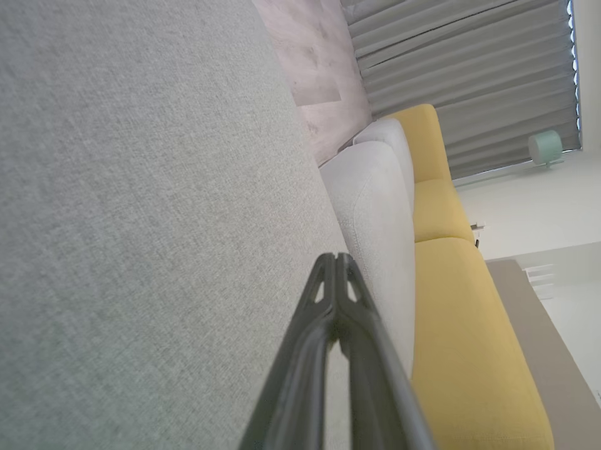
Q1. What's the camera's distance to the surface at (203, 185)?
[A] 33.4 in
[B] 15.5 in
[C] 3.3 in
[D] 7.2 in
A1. [D]

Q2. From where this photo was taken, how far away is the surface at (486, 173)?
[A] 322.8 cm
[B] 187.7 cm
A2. [A]

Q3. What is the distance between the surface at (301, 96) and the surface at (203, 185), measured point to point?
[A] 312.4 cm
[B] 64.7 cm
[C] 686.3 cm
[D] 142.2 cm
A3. [D]

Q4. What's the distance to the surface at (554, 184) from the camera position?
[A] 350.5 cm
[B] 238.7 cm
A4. [B]

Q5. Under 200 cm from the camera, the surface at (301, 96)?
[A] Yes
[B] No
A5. [A]

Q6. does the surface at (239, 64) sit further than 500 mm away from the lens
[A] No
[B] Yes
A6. [A]

